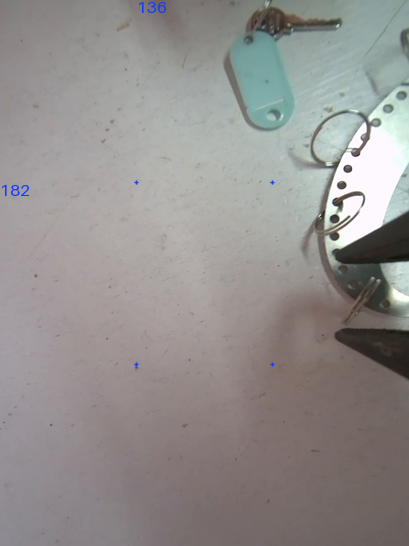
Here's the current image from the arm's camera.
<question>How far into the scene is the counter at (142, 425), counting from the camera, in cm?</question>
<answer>12.1</answer>
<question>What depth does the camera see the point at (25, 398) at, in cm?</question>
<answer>12.9</answer>
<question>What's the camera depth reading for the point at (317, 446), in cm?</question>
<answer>11.1</answer>
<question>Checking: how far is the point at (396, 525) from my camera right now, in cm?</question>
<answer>10.3</answer>
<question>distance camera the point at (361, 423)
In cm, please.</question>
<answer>11.0</answer>
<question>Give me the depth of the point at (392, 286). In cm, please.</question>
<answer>11.8</answer>
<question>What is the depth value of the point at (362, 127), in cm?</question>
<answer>12.9</answer>
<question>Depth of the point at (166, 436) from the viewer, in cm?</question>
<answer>11.9</answer>
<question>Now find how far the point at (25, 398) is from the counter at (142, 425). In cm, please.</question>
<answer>6.1</answer>
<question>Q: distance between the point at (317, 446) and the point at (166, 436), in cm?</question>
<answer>6.7</answer>
